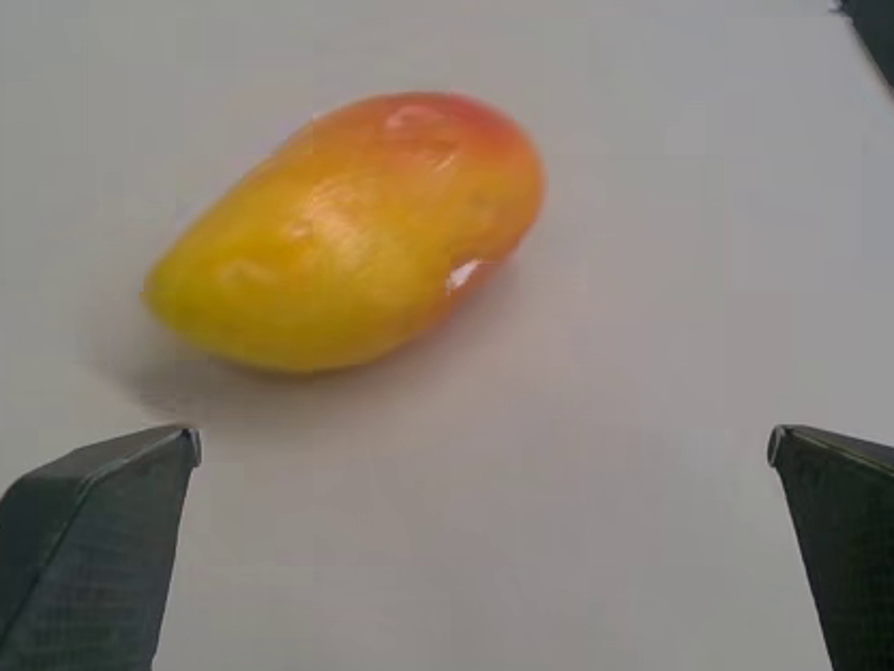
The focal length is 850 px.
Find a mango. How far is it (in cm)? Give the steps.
Pixel: (348, 230)
Endpoints: (275, 152), (431, 326)
Size in the image = √((431 − 275)² + (326 − 152)²) = 234 px
True size ≈ 5.7 cm
Distance from the camera = focal length × true size / size in the image = 850 × 5.7 / 234 = 20.7 cm
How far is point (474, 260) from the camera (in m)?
0.213
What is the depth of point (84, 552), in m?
0.070
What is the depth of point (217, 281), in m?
0.187
